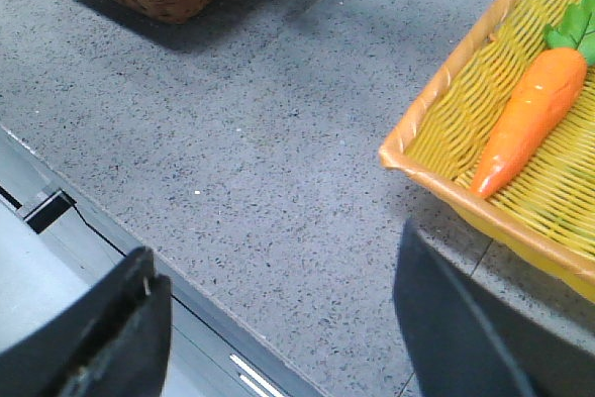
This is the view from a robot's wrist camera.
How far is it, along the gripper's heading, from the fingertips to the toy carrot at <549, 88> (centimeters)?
23.4 centimeters
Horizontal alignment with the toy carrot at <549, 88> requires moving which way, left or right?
Right
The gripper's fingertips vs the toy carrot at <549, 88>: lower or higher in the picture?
Lower
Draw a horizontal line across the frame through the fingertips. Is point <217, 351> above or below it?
Below
